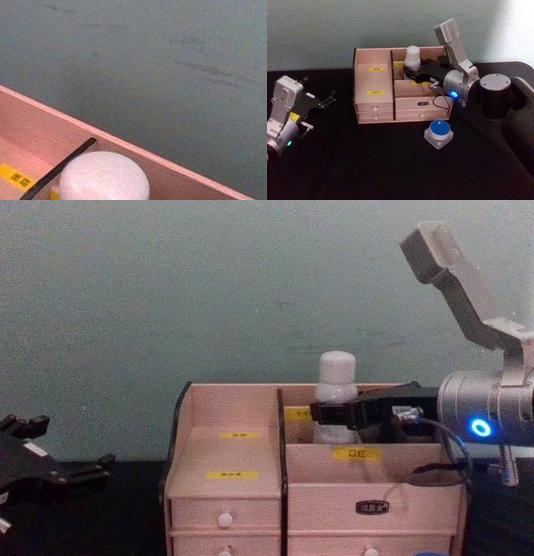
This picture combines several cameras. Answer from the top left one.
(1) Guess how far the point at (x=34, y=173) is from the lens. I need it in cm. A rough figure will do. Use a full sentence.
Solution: Looking through the camera, the point at (x=34, y=173) is about 28 centimetres away.
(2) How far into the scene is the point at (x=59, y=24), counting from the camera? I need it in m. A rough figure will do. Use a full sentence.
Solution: The distance between the lens and the point at (x=59, y=24) is 0.35 metres.
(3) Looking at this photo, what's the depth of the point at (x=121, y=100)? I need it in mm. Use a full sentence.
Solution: The camera sees the point at (x=121, y=100) at a depth of 354 millimetres.
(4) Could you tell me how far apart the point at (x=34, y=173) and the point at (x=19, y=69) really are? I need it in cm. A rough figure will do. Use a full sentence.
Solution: The vector from the point at (x=34, y=173) to the point at (x=19, y=69) has a length of 16 centimetres.
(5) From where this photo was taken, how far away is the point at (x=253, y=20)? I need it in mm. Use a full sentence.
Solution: The point at (x=253, y=20) sits 270 millimetres from the camera.
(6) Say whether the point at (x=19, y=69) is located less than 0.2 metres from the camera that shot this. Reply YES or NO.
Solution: NO
